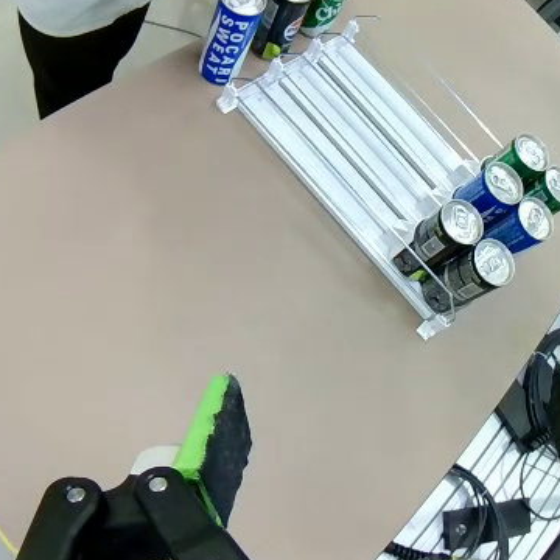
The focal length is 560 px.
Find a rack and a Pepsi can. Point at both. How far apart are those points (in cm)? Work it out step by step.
Rack: at (367, 151), depth ≈ 71.8 cm
Pepsi can: at (528, 226), depth ≈ 59.2 cm
Difference in the image plane ≈ 19.5 cm
Depth difference = 71.8 − 59.2 = 12.6 cm
Straight-line distance = √(difference in the image plane² + depth difference²) = √(19.5² + 12.6²) = 23.2 cm
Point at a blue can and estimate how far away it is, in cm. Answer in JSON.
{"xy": [240, 8], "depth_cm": 57.1}
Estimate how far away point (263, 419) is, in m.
0.540
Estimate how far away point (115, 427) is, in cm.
47.8
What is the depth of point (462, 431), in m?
0.623
